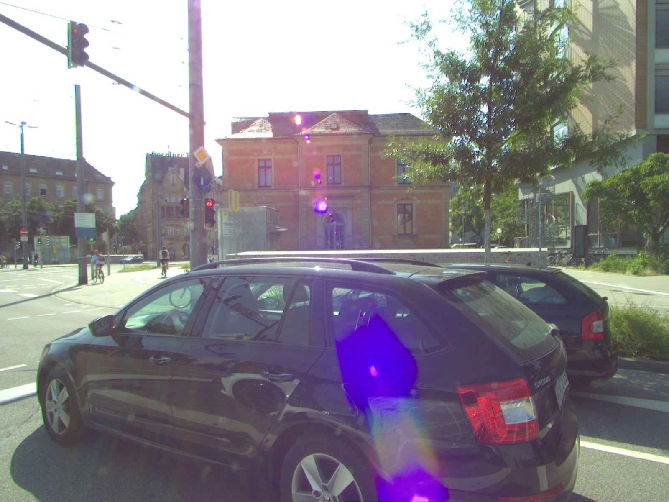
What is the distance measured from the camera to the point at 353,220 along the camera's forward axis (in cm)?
3536

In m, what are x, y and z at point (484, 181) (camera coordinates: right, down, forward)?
(2.68, -1.19, 7.31)

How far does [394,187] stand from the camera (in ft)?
117

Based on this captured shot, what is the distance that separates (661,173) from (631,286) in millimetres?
9198

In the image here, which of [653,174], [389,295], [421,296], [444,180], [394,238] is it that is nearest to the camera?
[421,296]

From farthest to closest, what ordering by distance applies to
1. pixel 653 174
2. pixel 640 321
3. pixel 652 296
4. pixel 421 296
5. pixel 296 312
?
pixel 653 174 → pixel 652 296 → pixel 640 321 → pixel 296 312 → pixel 421 296

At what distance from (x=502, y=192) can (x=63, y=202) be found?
9190 centimetres

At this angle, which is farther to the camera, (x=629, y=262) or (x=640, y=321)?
(x=629, y=262)

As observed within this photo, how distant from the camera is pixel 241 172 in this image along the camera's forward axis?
36.8 metres

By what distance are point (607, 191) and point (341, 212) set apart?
764 inches

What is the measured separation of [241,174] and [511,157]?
32718mm

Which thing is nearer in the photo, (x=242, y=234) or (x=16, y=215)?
(x=242, y=234)

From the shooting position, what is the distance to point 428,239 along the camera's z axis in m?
35.8

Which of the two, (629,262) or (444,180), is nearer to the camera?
(444,180)

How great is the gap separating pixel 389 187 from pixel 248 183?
40.8ft

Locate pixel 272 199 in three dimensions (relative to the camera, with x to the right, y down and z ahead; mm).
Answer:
(-5449, -4393, 36585)

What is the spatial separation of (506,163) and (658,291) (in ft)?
37.7

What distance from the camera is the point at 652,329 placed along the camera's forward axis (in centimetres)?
590

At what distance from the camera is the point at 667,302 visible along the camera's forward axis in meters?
10.9

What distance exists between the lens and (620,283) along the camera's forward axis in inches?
665

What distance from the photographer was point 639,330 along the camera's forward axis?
591 centimetres

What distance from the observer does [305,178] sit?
3564cm

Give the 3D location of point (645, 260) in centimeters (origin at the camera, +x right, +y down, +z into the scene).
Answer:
(1653, 50, 2154)
